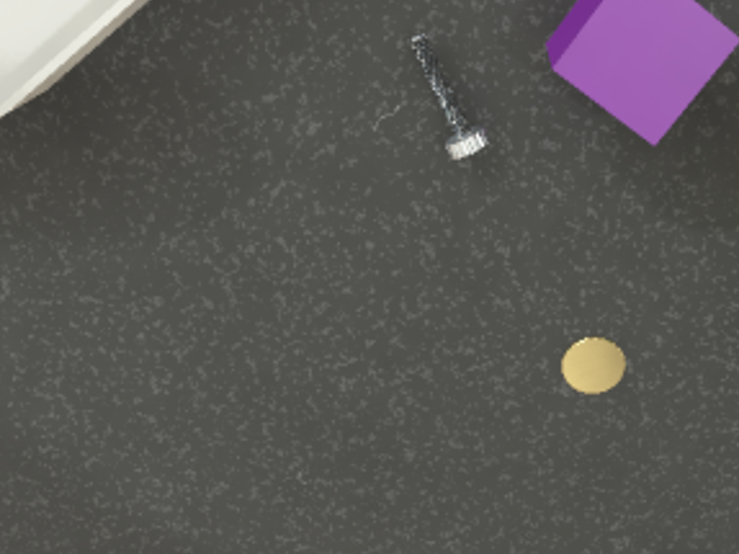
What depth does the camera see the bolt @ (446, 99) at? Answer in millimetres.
Roughly 332 millimetres.
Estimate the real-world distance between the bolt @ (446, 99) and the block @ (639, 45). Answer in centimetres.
Roughly 7.0 centimetres.
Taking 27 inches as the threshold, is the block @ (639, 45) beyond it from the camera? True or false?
False.
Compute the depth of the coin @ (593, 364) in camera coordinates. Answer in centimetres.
Roughly 37.3 centimetres.
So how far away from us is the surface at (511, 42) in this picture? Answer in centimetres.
Roughly 33.2 centimetres.
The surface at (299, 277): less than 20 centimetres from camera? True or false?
False.
